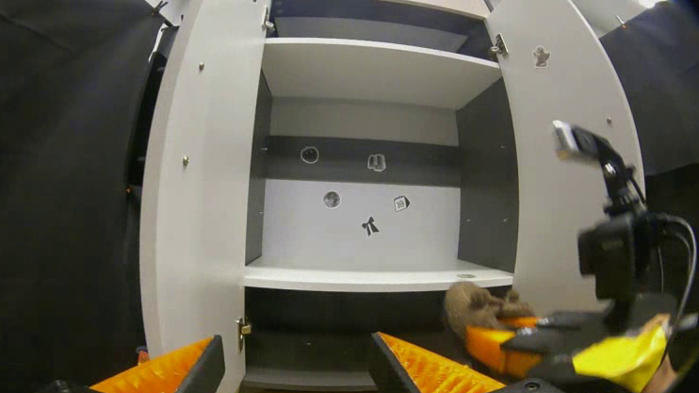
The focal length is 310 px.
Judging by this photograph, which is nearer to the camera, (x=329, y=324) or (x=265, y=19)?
(x=265, y=19)

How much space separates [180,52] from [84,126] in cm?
68.8

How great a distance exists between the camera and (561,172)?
371 millimetres

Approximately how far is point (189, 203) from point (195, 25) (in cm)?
17.0

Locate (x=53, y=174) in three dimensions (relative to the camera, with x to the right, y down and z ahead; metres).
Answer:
(-0.698, -0.070, 0.454)

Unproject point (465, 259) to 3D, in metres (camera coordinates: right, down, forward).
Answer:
(0.281, 0.166, 0.666)

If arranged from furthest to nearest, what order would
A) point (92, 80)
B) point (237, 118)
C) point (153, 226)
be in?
point (92, 80) → point (237, 118) → point (153, 226)

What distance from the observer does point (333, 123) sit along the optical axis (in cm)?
69.5

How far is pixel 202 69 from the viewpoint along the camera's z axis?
216 millimetres

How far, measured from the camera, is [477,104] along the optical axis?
633mm

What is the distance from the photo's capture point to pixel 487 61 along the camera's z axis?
1.613 ft

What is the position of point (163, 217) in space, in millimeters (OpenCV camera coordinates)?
(-123, 15, 172)

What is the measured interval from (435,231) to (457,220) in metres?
0.068

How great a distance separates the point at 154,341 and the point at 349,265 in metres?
0.554

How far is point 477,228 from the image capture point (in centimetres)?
63.5

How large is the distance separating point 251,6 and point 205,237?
0.385m

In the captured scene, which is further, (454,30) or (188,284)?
(454,30)

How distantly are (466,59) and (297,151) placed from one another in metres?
0.435

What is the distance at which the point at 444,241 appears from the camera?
2.359ft

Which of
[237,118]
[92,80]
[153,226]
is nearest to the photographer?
[153,226]

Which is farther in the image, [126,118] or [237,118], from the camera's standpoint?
[126,118]

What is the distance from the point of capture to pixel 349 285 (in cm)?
40.6

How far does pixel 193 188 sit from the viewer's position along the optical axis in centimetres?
22.2
